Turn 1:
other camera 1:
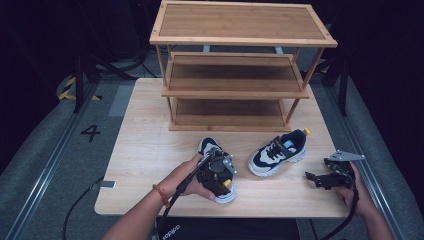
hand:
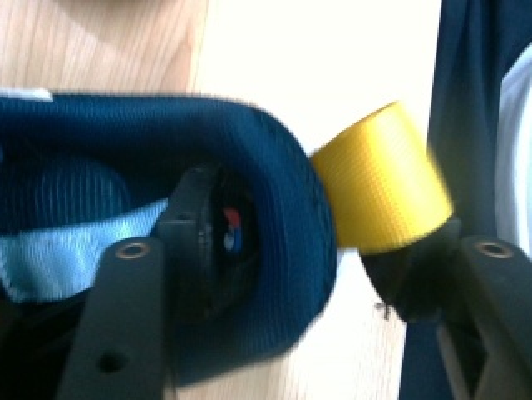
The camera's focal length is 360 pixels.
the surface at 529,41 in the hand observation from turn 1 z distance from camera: 24.9 centimeters
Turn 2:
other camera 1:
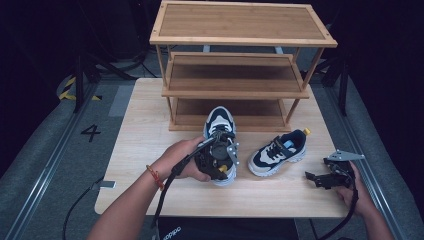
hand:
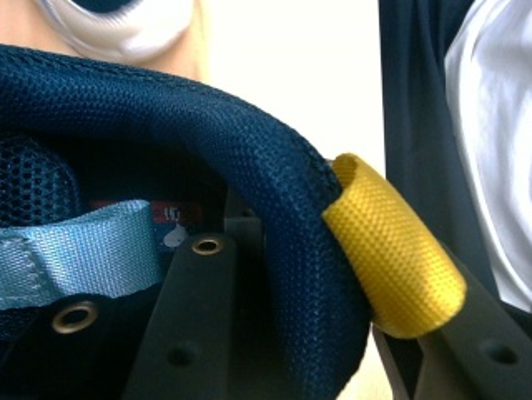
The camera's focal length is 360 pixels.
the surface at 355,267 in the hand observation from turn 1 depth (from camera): 16.4 centimeters
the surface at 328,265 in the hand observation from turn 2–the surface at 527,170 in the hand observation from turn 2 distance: 23.6 centimeters
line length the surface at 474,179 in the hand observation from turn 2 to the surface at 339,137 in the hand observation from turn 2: 10.7 centimeters
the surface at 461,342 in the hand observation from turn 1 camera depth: 7.4 centimeters
